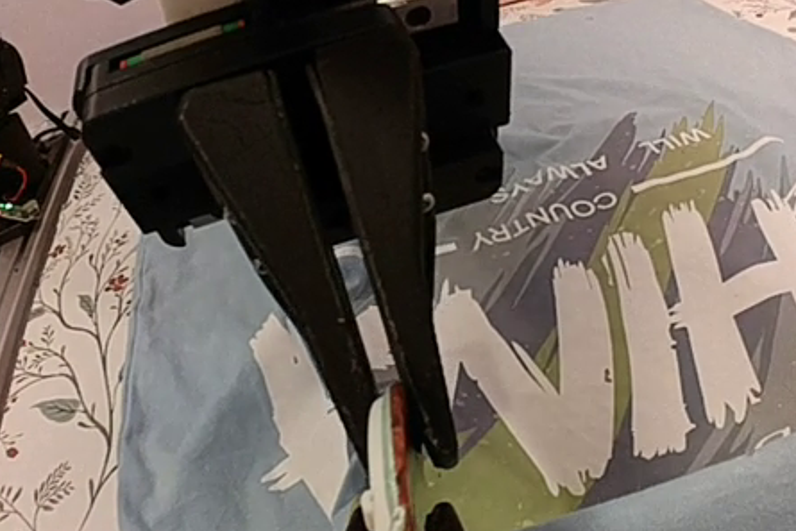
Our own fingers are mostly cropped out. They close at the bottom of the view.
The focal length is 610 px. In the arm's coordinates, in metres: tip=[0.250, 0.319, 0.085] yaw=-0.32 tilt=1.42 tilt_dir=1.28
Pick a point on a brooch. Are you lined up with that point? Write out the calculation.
Brooch: pixel (389, 478)
Where the gripper would land if lowered straight down: (407, 526)
Offset right in the image ≈ 0.001 m
Offset up in the image ≈ -0.001 m
Image right, in the arm's axes = (cos(yaw), sin(yaw)) = (cos(-0.32), sin(-0.32)) = (0.949, -0.315)
Image up, in the arm's axes = (-sin(yaw), cos(yaw)) = (0.315, 0.949)
Move = offset right × image right + offset up × image up = 0.001 × (0.949, -0.315) + (-0.001) × (0.315, 0.949) = (0.001, -0.001) m
Target = tip + move = (0.250, 0.319) + (0.001, -0.001) = (0.251, 0.318) m
Distance to move = √(0.001² + (-0.001)²) = 0.001 m
Lined up (within 0.02 m)? 0.001 < 0.02, so yes
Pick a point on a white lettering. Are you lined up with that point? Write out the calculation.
White lettering: pixel (628, 326)
Where the gripper would land if lowered straight down: (407, 526)
Offset right in the image ≈ 0.070 m
Offset up in the image ≈ 0.107 m
Image right, in the arm's axes = (cos(yaw), sin(yaw)) = (cos(-0.32), sin(-0.32)) = (0.949, -0.315)
Image up, in the arm's axes = (-sin(yaw), cos(yaw)) = (0.315, 0.949)
Move = offset right × image right + offset up × image up = 0.070 × (0.949, -0.315) + 0.107 × (0.315, 0.949) = (0.100, 0.079) m
Target = tip + move = (0.250, 0.319) + (0.100, 0.079) = (0.350, 0.398) m
Distance to move = √(0.100² + 0.079²) = 0.127 m
Lined up (within 0.02 m)? 0.127 ≥ 0.02, so no
